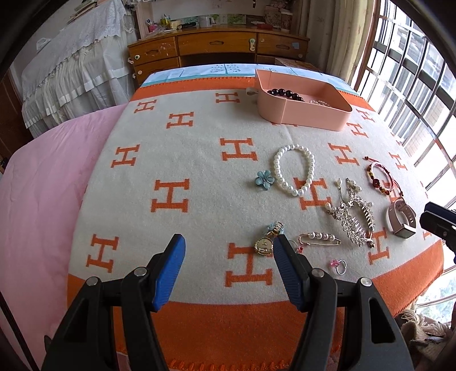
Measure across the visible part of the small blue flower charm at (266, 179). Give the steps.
Real span ≈ 2.0 cm
Endpoints: (257, 175), (273, 182)
Span in pixels = √((273 − 257)² + (182 − 175)²) = 17 px
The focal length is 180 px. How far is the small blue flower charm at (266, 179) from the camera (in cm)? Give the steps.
Distance from the camera = focal length × real span / span in pixels = 180 × 2.0 / 17 = 21.2 cm
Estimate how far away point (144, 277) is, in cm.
6.9
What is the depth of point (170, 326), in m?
0.127
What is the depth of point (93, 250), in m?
0.164
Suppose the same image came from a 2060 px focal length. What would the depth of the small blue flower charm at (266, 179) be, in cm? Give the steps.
Distance from the camera = focal length × real span / span in pixels = 2060 × 2.0 / 17 = 242.4 cm
